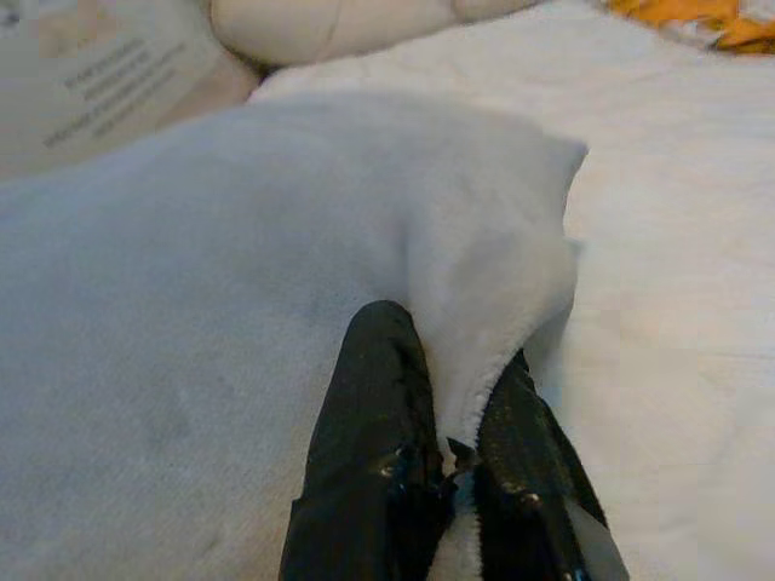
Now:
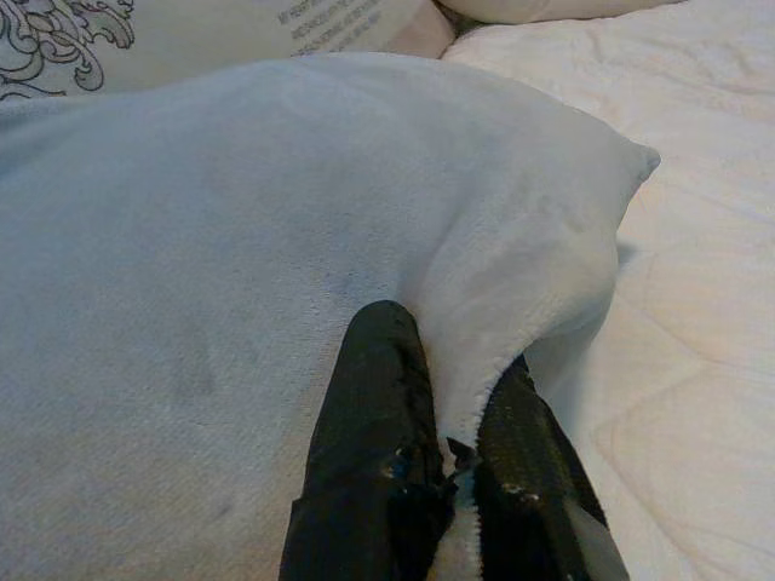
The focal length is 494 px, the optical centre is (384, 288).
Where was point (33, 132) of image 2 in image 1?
out of view
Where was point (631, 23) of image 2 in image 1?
[394, 52]
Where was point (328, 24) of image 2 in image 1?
[120, 84]
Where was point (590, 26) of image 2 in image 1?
[364, 58]
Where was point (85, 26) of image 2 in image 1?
out of view
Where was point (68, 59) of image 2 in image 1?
out of view
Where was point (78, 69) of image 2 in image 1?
out of view
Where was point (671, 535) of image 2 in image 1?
hidden
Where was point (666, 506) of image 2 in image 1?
hidden
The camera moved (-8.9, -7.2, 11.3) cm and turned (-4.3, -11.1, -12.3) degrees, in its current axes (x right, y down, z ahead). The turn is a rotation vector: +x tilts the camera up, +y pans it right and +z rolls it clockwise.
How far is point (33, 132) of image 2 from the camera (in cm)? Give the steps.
Match in image 1: out of view, so can't triangulate
Estimated depth ≈ 15.8 cm
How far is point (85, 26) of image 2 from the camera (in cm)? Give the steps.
Match in image 1: out of view, so can't triangulate
Estimated depth ≈ 33.0 cm
